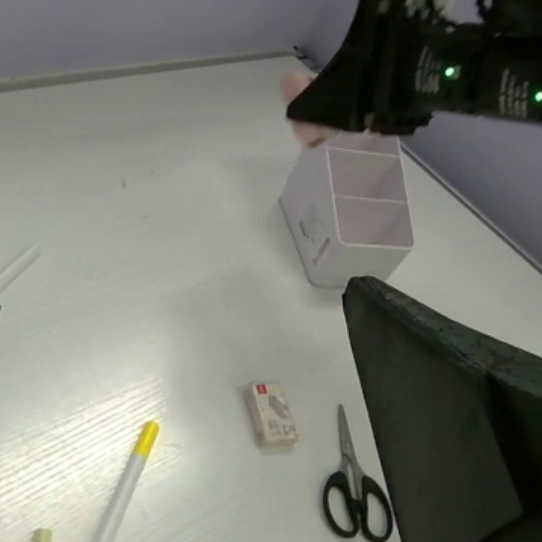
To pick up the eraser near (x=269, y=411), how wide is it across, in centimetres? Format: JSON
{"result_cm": 3.4}
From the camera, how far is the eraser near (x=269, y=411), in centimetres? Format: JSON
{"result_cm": 50.0}
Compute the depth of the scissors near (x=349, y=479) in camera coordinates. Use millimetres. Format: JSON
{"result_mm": 491}
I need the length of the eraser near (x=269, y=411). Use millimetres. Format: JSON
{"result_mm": 54}
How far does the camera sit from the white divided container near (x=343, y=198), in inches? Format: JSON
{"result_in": 23.9}
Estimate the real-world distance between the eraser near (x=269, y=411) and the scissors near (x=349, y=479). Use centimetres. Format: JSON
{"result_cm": 8.6}
